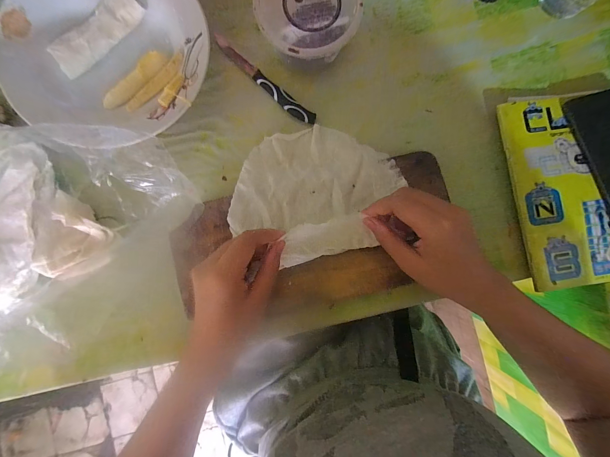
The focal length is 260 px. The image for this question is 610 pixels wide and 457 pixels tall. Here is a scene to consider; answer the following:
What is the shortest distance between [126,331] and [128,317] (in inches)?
0.58

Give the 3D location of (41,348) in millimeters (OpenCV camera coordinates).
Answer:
(-283, 129, 281)

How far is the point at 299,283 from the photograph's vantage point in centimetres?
27.7

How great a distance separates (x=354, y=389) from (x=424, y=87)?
38.1 centimetres

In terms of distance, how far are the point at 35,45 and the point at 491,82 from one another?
0.507 meters

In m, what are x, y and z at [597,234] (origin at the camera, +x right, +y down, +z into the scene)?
(0.313, 0.006, 0.281)

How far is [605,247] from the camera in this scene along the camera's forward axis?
280 millimetres

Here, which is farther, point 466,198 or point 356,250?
point 466,198

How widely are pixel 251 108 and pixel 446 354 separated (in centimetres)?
44.5

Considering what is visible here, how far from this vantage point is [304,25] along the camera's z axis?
254mm

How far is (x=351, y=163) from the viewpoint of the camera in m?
0.287

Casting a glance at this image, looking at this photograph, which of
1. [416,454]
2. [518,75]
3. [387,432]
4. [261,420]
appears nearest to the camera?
[416,454]

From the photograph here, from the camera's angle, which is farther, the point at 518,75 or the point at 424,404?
the point at 518,75

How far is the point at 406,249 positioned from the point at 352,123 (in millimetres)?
161

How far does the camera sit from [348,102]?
31.0 centimetres

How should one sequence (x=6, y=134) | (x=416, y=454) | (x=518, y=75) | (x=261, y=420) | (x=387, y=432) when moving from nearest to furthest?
(x=416, y=454) < (x=387, y=432) < (x=6, y=134) < (x=518, y=75) < (x=261, y=420)

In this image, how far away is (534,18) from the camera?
0.318 meters

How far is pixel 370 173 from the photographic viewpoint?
28.4 centimetres

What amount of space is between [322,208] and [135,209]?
197 mm

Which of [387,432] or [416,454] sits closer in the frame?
[416,454]

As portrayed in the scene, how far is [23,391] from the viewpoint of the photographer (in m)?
0.283

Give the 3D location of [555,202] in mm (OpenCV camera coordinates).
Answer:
(270, -28, 282)

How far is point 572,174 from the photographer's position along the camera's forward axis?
0.931 ft
